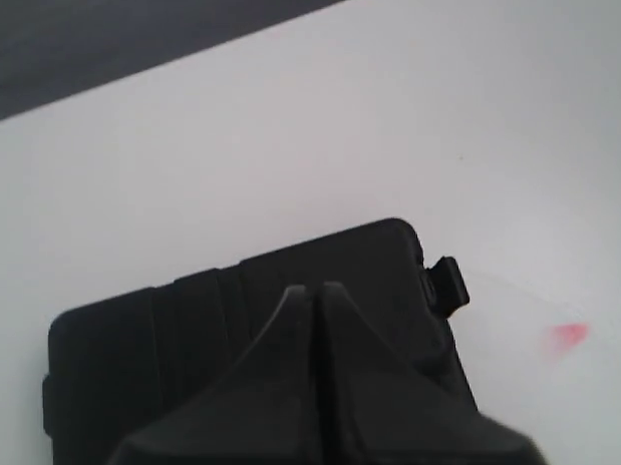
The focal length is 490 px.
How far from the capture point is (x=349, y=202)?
1.083ft

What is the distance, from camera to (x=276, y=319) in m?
0.098

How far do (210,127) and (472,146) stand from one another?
0.187m

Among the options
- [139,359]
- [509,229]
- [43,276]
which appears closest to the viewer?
[139,359]

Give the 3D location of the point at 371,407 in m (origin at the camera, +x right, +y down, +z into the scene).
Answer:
(0.008, 0.023, 0.067)

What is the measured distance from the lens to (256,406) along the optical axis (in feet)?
0.219

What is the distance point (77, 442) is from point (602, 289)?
0.972 feet

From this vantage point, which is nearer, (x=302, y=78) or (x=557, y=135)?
(x=557, y=135)

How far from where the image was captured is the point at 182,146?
1.187ft

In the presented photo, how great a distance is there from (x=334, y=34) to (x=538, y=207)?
19.6 cm

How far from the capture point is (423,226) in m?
0.318

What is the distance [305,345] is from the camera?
0.088 m

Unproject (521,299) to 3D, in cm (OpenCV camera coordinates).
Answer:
(12.5, 3.9, 29.7)

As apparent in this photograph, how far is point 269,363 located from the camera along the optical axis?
8.1 centimetres

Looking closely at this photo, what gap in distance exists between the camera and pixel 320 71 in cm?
36.7

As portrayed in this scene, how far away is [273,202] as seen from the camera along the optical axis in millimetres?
338

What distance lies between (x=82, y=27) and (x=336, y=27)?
1.390ft

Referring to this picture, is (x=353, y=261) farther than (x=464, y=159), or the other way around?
(x=464, y=159)

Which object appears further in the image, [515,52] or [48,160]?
[48,160]

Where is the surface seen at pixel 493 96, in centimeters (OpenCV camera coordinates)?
(12.7, -9.4, 34.1)

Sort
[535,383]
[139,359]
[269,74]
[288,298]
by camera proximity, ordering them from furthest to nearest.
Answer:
[269,74] → [535,383] → [139,359] → [288,298]

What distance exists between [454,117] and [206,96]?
0.605 ft

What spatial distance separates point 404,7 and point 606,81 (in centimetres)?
15.2
